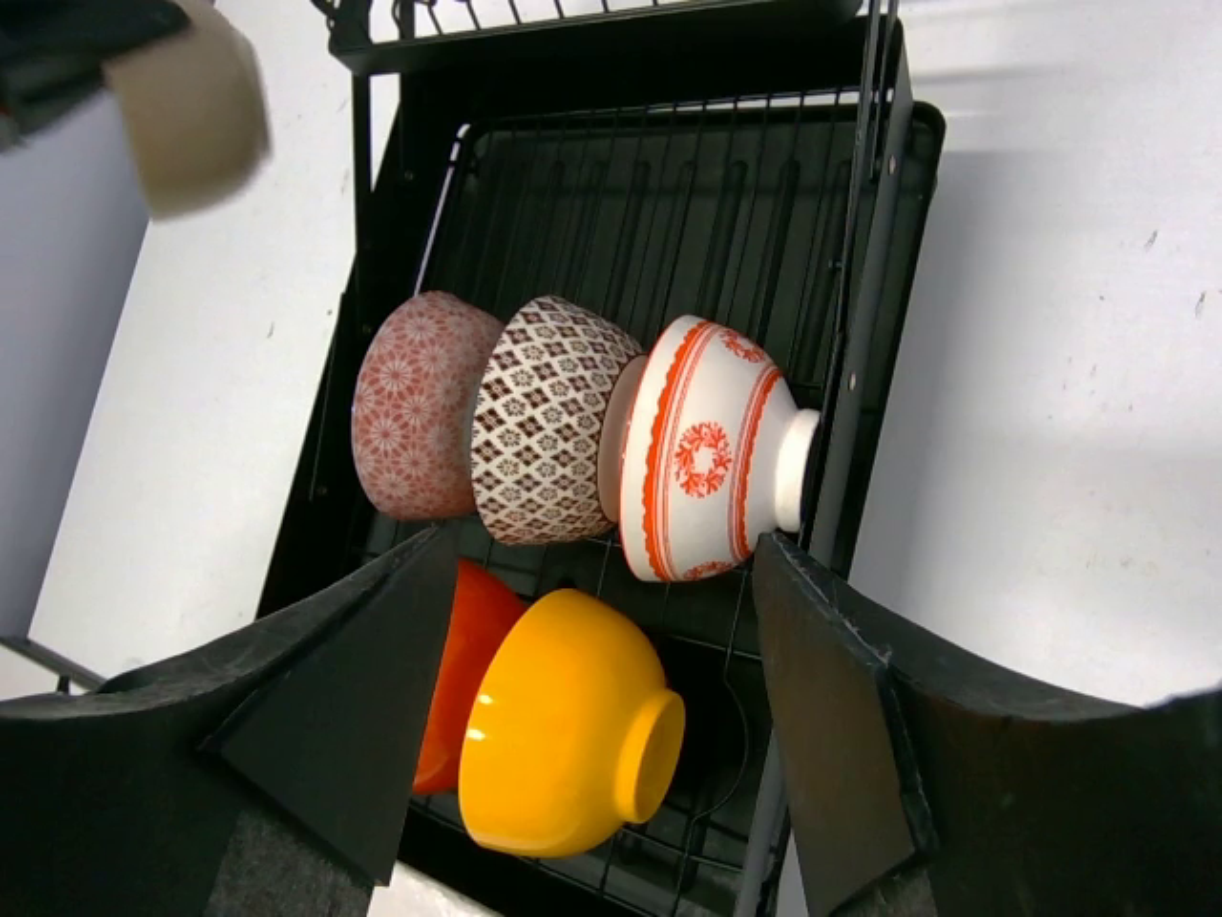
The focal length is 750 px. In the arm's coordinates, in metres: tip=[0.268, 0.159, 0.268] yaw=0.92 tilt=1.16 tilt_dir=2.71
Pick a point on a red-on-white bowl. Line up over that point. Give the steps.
Red-on-white bowl: pixel (718, 434)
Where the gripper would land: (854, 597)
Offset right in the picture ≈ -0.019 m
Offset up in the picture ≈ 0.053 m
Picture right, in the arm's axes = (cos(yaw), sin(yaw)) = (cos(0.92), sin(0.92)) = (0.606, 0.796)
Picture up, in the arm's axes = (-sin(yaw), cos(yaw)) = (-0.796, 0.606)
Move = offset right × picture right + offset up × picture up = -0.019 × (0.606, 0.796) + 0.053 × (-0.796, 0.606) = (-0.054, 0.017) m
Target = tip + move = (0.268, 0.159) + (-0.054, 0.017) = (0.214, 0.176) m
Distance to move = √((-0.054)² + 0.017²) = 0.057 m
Lined up before moving (within 0.02 m)? 0.057 ≥ 0.02, so no
